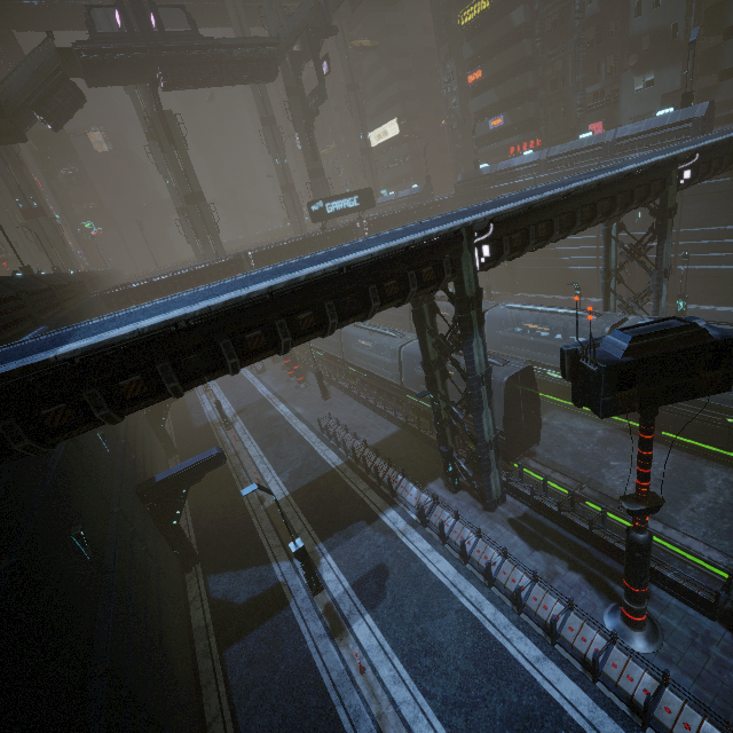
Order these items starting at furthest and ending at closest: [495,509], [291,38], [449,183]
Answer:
1. [449,183]
2. [291,38]
3. [495,509]

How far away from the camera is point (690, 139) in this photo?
78.7 ft

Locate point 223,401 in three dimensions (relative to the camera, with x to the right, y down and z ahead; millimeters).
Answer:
(-13423, 3288, 34500)

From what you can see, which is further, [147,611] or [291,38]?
[291,38]

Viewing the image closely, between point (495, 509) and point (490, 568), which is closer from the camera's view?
point (490, 568)

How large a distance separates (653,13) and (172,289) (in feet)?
167

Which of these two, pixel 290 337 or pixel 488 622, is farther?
pixel 488 622

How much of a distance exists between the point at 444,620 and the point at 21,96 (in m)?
45.8

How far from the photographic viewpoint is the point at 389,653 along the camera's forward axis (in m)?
11.9

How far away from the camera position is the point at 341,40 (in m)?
55.7

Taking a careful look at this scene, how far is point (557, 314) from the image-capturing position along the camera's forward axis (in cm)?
2284

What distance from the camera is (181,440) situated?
29.3m

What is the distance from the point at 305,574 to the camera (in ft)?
45.5

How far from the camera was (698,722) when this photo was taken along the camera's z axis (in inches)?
334

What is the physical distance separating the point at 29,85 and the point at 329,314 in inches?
1538

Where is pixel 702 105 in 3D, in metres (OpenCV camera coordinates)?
(23.23, -18.01, 25.33)

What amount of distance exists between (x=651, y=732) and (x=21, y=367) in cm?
1558

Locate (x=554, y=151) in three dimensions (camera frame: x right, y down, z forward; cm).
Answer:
(1754, -2000, 3412)

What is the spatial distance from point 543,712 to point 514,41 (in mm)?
57594

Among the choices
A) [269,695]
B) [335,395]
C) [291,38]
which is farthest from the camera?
[291,38]

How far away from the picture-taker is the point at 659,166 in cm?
1542

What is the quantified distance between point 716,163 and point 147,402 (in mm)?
27136

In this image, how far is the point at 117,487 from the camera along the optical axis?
1373 centimetres
